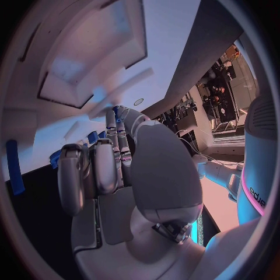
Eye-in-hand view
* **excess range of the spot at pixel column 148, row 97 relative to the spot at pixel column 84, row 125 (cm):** 5
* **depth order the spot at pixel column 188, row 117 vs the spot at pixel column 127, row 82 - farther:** spot at pixel column 188, row 117
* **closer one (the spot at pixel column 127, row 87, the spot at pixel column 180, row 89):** spot at pixel column 127, row 87
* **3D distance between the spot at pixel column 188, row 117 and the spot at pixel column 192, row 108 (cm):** 17
